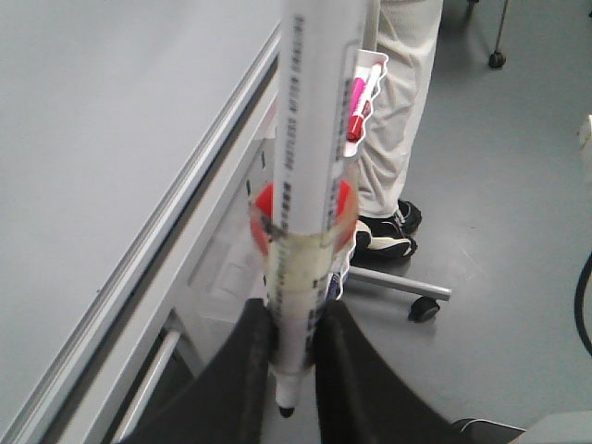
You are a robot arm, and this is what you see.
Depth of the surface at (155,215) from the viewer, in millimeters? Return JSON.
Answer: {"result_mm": 268}
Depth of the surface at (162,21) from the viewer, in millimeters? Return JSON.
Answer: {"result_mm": 237}
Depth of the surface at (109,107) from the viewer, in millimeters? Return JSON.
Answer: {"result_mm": 211}
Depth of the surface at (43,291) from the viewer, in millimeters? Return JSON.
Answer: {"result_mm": 195}
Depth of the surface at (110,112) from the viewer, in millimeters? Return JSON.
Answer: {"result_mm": 213}
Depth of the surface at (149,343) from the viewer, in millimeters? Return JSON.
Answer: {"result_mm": 285}
